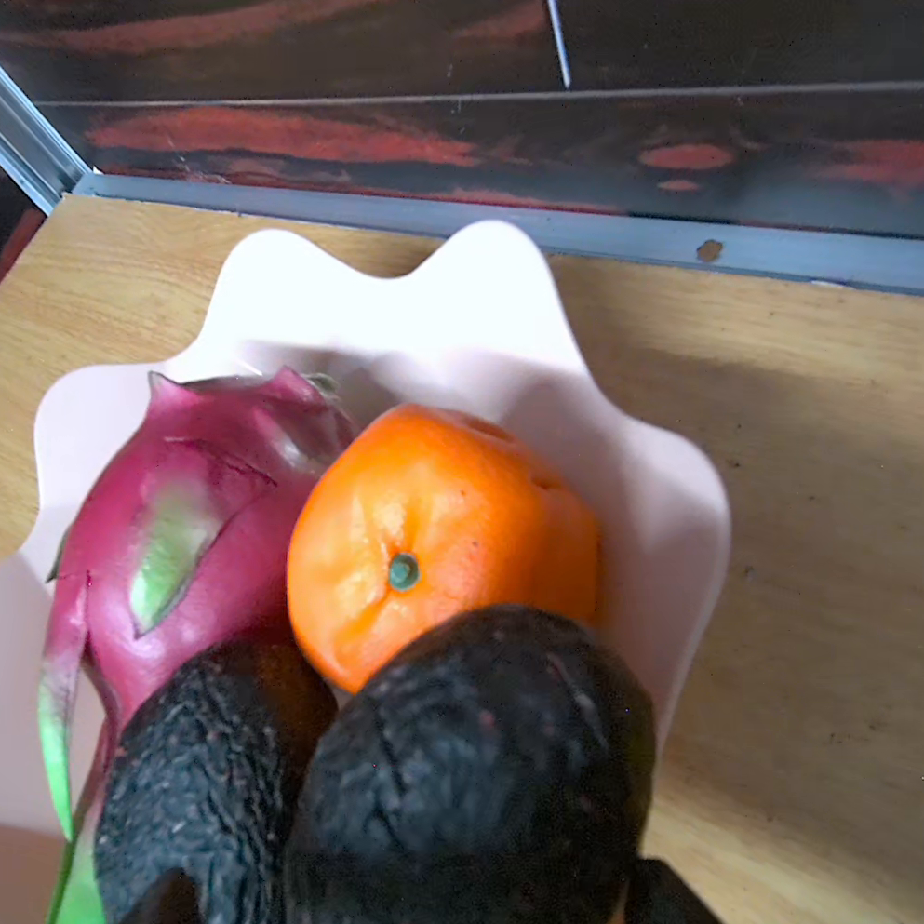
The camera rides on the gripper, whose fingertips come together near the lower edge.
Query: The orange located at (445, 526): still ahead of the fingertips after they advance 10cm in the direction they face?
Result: no
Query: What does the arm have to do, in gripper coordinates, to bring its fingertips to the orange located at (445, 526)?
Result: right 1.0cm; up 3.6cm; forward 4.9cm
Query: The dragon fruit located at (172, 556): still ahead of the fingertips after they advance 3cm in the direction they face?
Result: yes
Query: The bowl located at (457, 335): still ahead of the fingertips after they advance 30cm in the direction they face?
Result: no
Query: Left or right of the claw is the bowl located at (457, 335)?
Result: right
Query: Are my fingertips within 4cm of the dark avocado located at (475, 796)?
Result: yes
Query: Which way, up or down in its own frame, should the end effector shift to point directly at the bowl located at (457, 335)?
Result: up
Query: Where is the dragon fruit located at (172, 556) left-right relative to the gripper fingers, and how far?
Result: left 5.5cm
